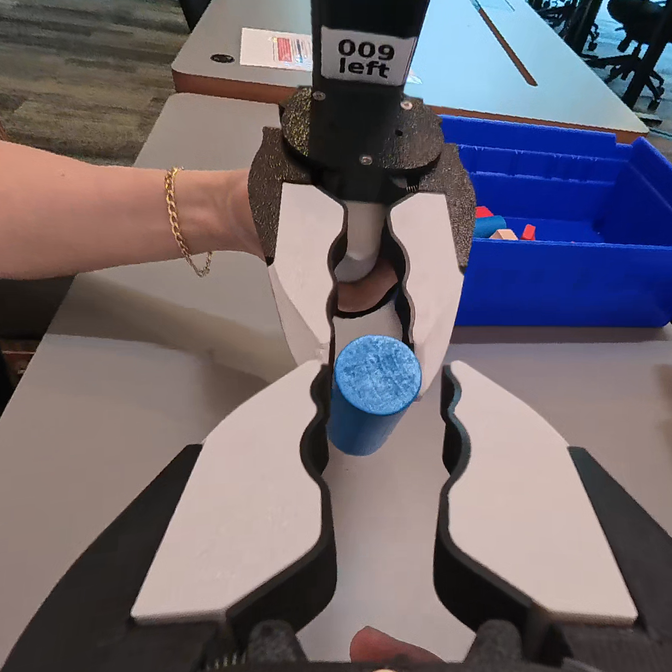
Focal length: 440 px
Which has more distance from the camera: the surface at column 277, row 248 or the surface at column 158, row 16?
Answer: the surface at column 158, row 16
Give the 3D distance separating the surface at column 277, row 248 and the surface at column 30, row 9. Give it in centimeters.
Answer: 389.5 cm
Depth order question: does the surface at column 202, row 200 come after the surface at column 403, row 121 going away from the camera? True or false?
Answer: true
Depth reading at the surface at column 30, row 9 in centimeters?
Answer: 312.9 cm
